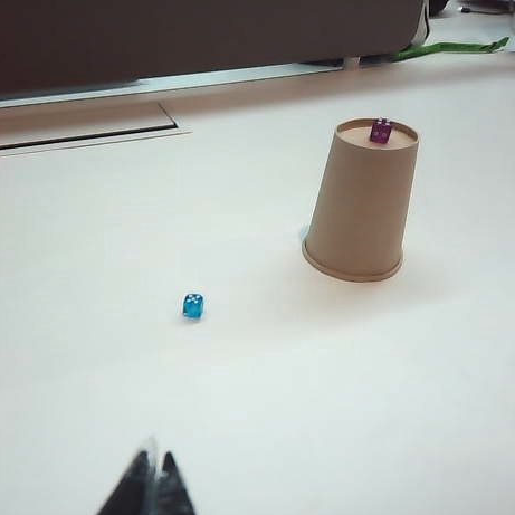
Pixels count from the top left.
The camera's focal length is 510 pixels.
The TCP must translate sideways to align with the small purple dice @ [380, 131], by 12.0 cm right.
